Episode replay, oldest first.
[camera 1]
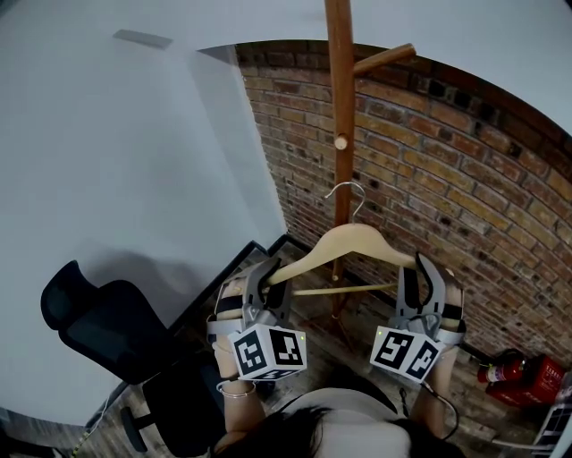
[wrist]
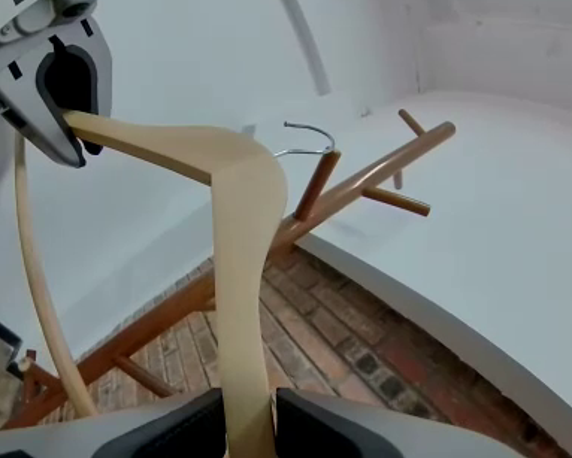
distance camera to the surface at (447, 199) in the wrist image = 47 centimetres
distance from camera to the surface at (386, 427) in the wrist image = 5 centimetres
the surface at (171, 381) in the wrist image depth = 45 centimetres
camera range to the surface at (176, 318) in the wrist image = 22 centimetres
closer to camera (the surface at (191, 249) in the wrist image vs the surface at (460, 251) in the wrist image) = The surface at (460, 251) in the wrist image
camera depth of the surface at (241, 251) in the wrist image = 11 centimetres
